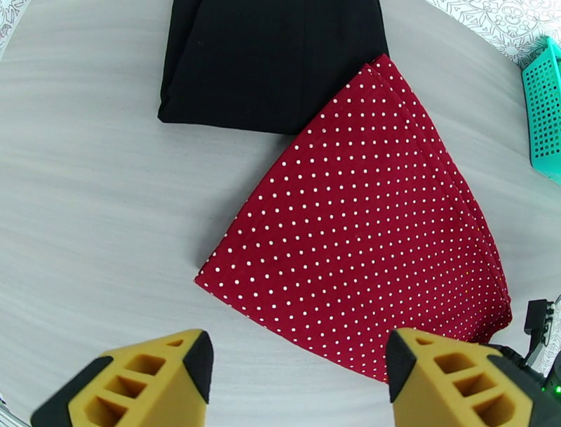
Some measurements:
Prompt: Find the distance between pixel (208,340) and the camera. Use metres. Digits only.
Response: 0.091

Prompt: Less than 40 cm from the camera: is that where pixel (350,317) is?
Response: Yes

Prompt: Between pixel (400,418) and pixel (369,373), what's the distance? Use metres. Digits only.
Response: 0.241

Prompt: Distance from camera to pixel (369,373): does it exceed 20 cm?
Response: Yes

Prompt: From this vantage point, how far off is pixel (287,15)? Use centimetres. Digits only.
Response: 23.4

